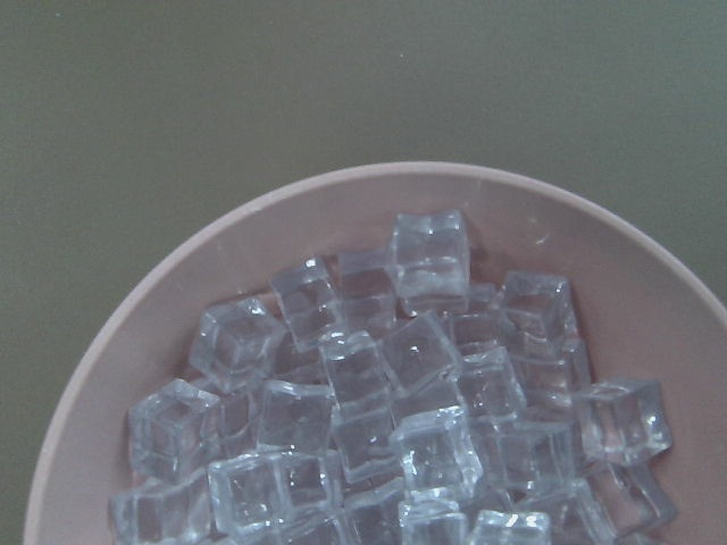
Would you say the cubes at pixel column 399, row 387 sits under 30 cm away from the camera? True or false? True
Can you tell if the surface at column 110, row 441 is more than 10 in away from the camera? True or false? False
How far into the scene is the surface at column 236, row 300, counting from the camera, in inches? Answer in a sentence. Along the camera's viewing axis, the surface at column 236, row 300 is 6.6 in out.
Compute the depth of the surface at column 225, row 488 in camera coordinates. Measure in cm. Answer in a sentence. Looking through the camera, the surface at column 225, row 488 is about 16.3 cm away.
